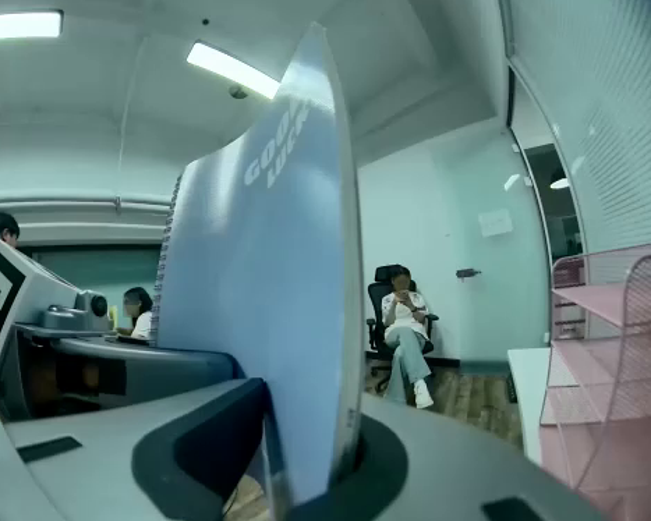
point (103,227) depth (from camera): 1.31 m.
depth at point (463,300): 1.95 m.
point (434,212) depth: 2.18 m.
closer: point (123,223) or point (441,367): Point (123,223).
